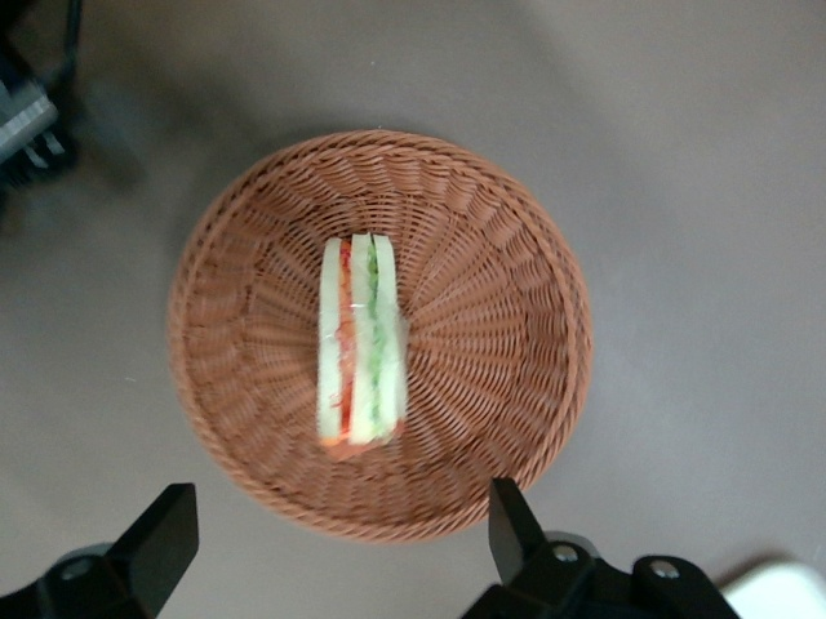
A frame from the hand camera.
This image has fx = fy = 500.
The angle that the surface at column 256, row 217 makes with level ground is 58 deg.
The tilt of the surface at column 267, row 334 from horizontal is 1 deg.
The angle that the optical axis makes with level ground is 79 deg.
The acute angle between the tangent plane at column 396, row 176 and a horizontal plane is 61 deg.
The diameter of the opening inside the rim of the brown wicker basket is 273 millimetres.
